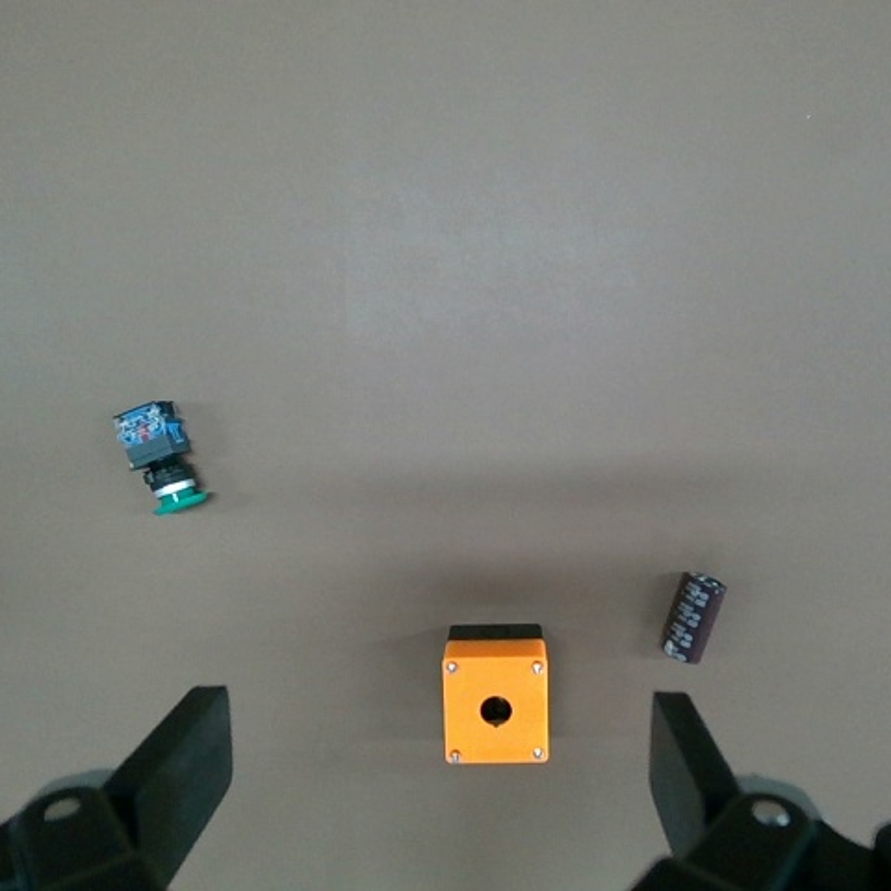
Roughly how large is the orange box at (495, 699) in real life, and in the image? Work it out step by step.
Real size ~ 9.4 cm
Edge pixels: (493, 627), (497, 762)
Apparent size = sqrt((497 - 493)**2 + (762 - 627)**2) = 135 px
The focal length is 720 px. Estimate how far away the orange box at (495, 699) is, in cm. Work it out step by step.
Distance = focal length * real size / apparent size = 720 * 9.4 / 135 = 50.1 cm
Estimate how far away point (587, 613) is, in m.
0.552
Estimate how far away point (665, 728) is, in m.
0.134
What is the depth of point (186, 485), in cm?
51.4
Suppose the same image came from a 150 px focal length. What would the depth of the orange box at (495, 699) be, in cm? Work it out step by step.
Distance = focal length * real size / apparent size = 150 * 9.4 / 135 = 10.4 cm
